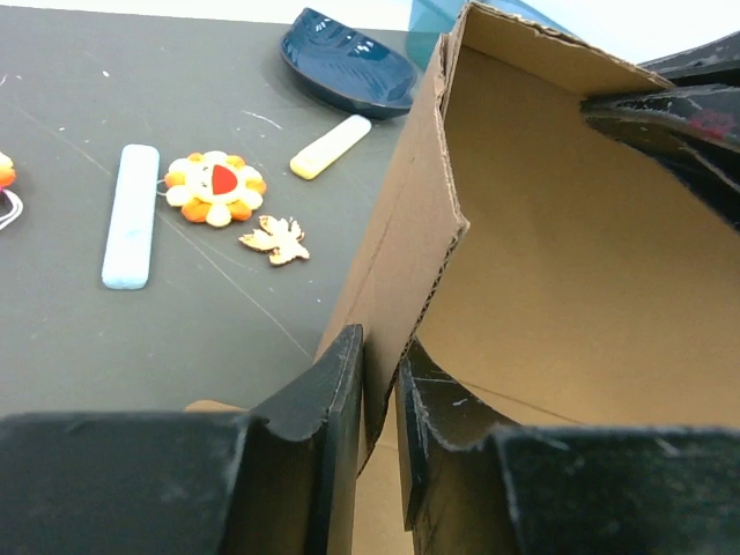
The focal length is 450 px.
<question>Which way must you shift to be aligned with the paper box seen at column 550, row 265: left or right?</question>
<answer>right</answer>
<question>How close are the fingertips to the light blue marker seen at column 127, row 259, distance-wise? Report lengths in inches.</question>
<answer>7.2 in</answer>
<question>What distance lies between the yellow marker seen at column 322, row 153 and the tips of the gripper? Report lengths in inches.</question>
<answer>10.7 in</answer>
<question>Depth of the paper box seen at column 550, row 265 from the viewer? Report lengths in inches.</question>
<answer>8.4 in</answer>
